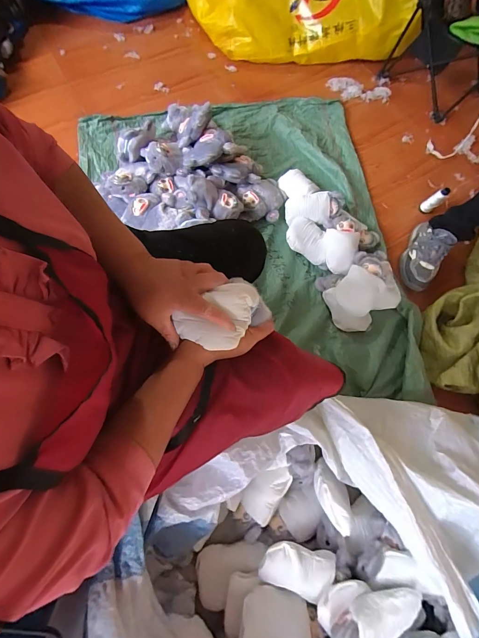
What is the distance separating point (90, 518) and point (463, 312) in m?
1.02

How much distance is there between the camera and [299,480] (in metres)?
0.81

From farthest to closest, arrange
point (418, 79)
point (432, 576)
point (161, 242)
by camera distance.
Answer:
point (418, 79), point (432, 576), point (161, 242)

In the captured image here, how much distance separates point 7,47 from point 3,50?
0.02 metres

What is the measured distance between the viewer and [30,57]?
0.96 m

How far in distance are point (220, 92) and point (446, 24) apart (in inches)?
32.63

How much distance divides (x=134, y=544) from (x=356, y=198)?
1.11 m

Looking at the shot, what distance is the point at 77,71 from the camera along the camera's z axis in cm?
101.6

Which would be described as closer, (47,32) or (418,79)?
(47,32)

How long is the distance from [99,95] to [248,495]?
1.38 m

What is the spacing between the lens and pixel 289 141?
1.08 m

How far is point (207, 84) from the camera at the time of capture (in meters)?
1.10

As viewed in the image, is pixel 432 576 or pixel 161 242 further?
pixel 432 576

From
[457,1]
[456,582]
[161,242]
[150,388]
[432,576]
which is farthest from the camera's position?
[457,1]

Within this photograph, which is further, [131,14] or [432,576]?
[131,14]

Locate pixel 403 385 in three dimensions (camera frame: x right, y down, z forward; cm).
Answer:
(43.5, 16.4, 90.9)

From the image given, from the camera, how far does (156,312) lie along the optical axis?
393 mm

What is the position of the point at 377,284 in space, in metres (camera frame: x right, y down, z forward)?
(0.376, -0.106, 0.883)

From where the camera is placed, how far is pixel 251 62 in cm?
113.4

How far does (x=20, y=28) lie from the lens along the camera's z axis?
959 millimetres

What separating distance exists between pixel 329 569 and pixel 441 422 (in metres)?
0.38

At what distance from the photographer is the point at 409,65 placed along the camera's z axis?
3.792 feet

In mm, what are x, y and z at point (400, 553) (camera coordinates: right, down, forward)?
(314, 451, 724)
